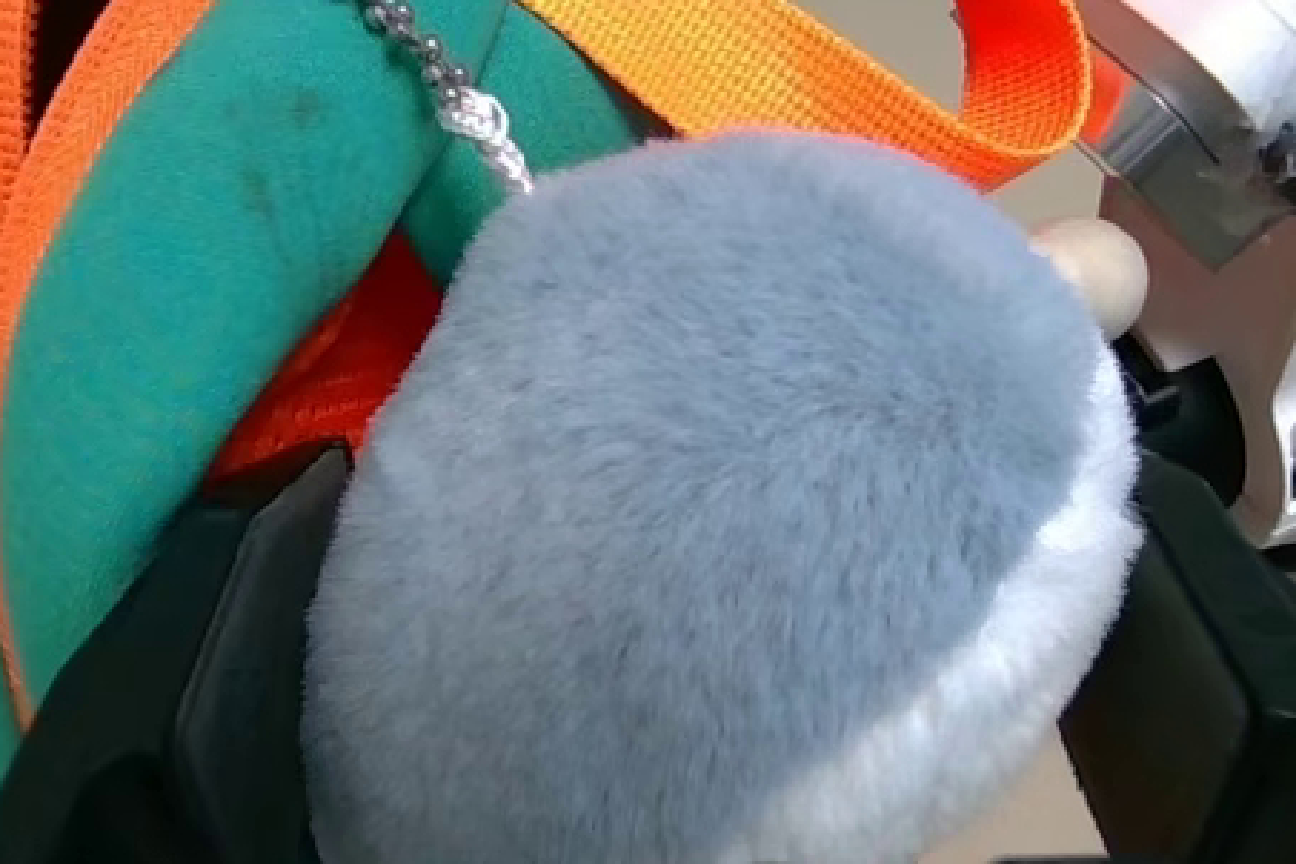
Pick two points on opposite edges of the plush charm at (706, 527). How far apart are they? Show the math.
Real span ≈ 6.2 cm
Opposite edges: (348, 497), (1129, 563)
Span in the image = √((1129 - 348)² + (563 - 497)²) = 784 px
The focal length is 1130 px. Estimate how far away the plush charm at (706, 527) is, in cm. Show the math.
Distance from the camera = focal length × real span / span in the image = 1130 × 6.2 / 784 = 8.9 cm
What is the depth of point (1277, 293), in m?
0.162
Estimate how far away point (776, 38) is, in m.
0.117
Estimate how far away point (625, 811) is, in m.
0.081
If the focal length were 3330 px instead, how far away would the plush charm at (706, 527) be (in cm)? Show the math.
Distance from the camera = focal length × real span / span in the image = 3330 × 6.2 / 784 = 26.3 cm
